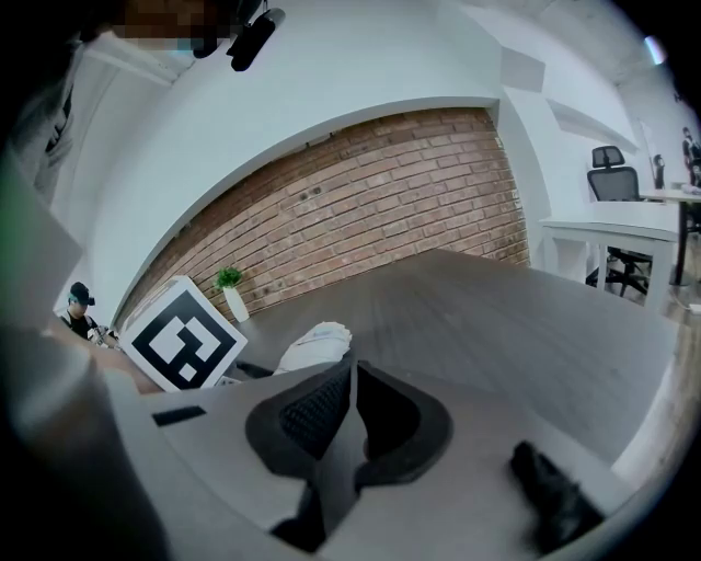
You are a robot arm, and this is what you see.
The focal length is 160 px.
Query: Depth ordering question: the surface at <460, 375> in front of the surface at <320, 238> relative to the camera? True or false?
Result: true
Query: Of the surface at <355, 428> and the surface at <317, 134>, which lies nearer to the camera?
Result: the surface at <355, 428>
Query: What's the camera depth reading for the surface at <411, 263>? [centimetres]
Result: about 65.9 centimetres
